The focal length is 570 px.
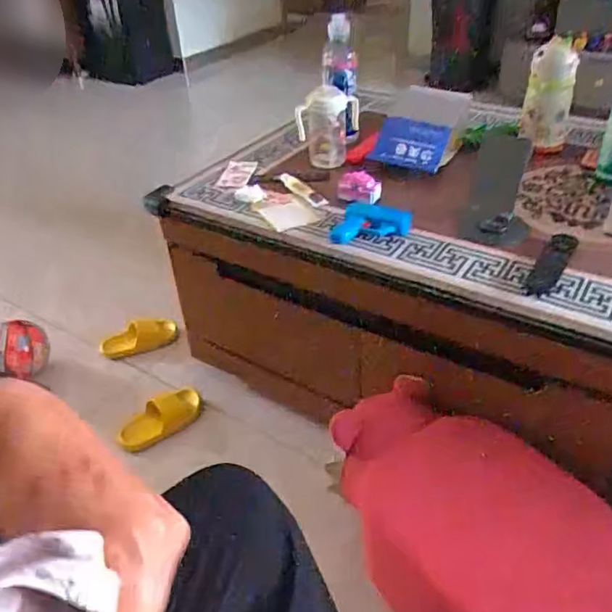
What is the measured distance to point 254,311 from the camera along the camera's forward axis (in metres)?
1.02

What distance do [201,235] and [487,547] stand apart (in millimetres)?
635

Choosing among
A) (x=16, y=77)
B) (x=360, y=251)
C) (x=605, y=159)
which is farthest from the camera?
(x=16, y=77)

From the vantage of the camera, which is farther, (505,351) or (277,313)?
(277,313)

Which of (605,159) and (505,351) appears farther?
(605,159)

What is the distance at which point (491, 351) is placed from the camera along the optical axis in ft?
2.53

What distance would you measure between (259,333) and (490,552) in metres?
0.52

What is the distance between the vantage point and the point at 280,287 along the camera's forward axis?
0.94m

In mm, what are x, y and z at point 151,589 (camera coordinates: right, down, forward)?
(-62, 113, 230)

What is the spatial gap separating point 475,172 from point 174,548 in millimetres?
914

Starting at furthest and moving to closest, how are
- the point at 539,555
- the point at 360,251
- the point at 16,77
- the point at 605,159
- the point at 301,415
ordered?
the point at 16,77, the point at 301,415, the point at 605,159, the point at 360,251, the point at 539,555

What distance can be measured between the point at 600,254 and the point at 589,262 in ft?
0.07

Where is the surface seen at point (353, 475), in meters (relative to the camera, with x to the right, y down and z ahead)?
(0.068, 0.241, 0.817)

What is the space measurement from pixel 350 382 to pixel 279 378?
161mm

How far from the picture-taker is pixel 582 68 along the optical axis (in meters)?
2.35

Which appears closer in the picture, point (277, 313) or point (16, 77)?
point (277, 313)

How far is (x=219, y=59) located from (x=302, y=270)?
1.18 meters

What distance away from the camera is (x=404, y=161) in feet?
3.27

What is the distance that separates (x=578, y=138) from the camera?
1.04 m

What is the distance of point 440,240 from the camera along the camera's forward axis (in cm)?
84.5

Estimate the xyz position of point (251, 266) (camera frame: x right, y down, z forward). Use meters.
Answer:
(-0.090, -0.065, 0.942)

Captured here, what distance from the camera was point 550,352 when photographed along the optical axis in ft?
2.39

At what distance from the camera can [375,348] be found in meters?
0.90
